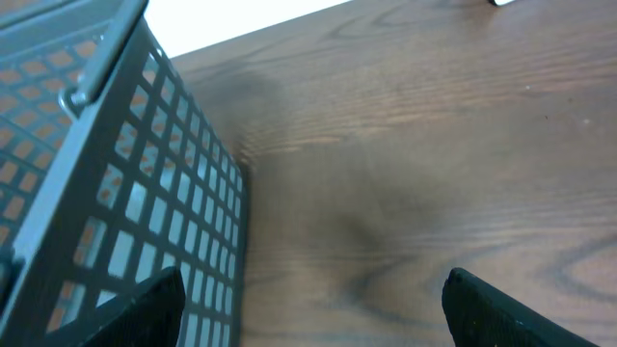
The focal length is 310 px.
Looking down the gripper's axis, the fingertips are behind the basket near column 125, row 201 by 10.2 cm.
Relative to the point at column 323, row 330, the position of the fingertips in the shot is higher.
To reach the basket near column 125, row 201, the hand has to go left.
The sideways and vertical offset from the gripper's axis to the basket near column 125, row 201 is 11.9 cm left and 3.3 cm down.
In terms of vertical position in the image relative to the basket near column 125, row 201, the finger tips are further down.
